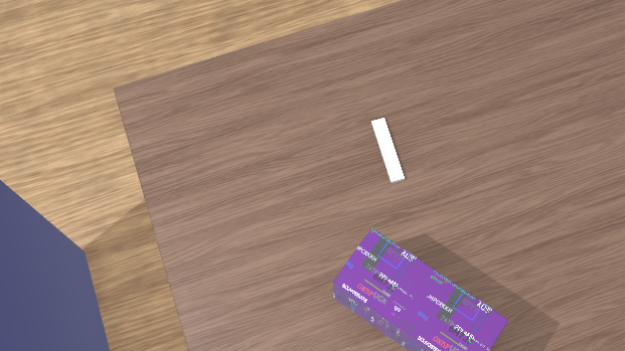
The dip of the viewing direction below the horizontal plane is 71 degrees.
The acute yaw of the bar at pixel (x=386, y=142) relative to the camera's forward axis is 11 degrees.
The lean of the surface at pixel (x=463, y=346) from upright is 90 degrees.
